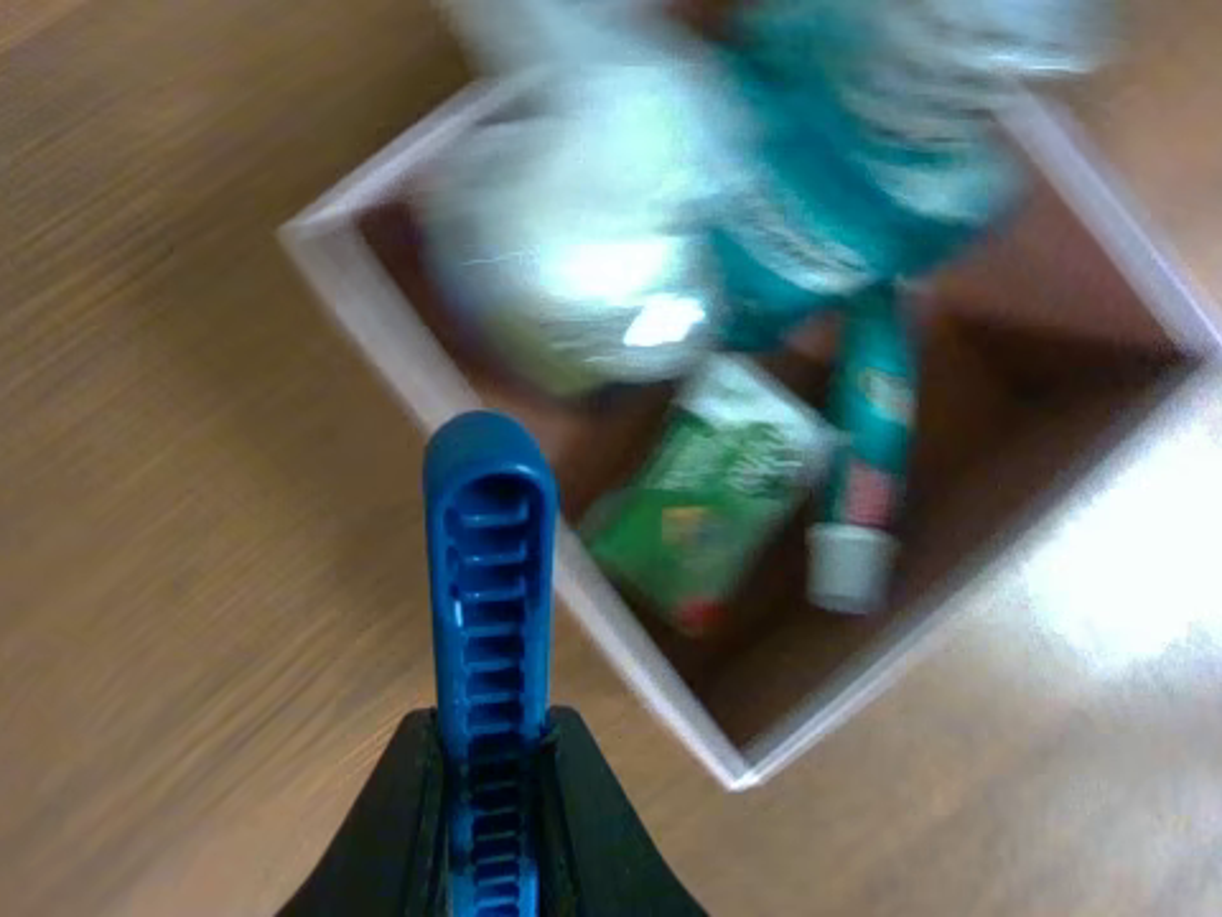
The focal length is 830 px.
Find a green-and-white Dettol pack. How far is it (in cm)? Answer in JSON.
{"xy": [678, 533], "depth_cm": 28.3}
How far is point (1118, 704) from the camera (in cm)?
32.3
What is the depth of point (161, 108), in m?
0.311
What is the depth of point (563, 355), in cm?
21.7
